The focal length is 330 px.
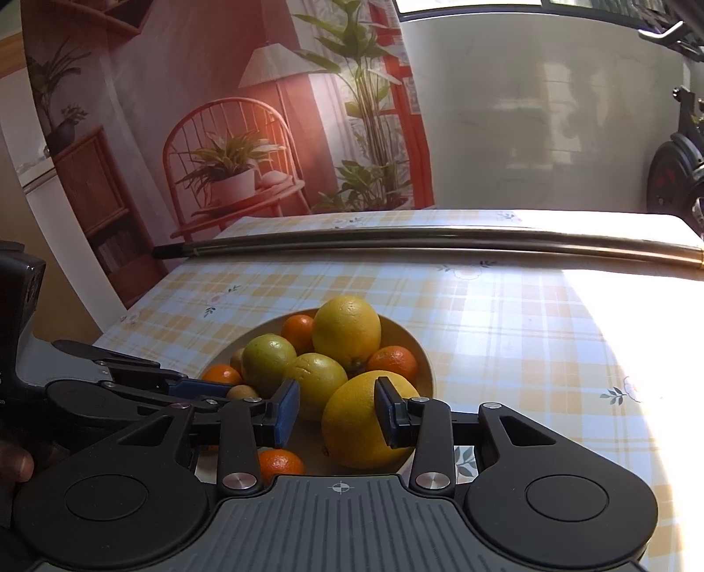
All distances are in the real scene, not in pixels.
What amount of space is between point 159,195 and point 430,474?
1.049 metres

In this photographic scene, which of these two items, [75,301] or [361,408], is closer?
[361,408]

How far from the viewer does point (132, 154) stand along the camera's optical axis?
0.761 m

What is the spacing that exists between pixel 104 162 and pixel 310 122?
0.659 meters

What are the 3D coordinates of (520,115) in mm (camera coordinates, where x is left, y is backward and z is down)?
(-740, -1005, -776)

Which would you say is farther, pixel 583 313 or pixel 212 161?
pixel 212 161

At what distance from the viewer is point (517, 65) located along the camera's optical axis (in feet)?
2.869

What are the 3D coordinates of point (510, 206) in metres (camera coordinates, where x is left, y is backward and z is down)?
(-0.770, -1.272, -0.449)

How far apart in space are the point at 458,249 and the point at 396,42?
982 mm

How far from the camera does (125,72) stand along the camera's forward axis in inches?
24.44

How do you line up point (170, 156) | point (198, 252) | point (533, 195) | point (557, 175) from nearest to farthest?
point (198, 252), point (170, 156), point (557, 175), point (533, 195)

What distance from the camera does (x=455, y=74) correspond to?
39.70 inches

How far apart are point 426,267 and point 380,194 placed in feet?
2.768

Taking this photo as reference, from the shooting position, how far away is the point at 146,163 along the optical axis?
794 mm

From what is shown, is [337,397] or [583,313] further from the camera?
[583,313]

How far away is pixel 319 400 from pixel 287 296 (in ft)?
0.666

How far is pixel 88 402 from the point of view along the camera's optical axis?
0.386 ft

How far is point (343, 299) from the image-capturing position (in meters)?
0.253

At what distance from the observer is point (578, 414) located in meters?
0.171

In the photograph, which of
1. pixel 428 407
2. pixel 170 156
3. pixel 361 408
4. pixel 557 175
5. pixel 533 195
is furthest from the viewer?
pixel 533 195

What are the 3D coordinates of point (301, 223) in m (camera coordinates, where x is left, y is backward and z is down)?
(0.065, -0.581, -0.151)

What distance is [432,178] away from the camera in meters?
1.173

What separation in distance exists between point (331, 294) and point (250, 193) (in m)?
0.736
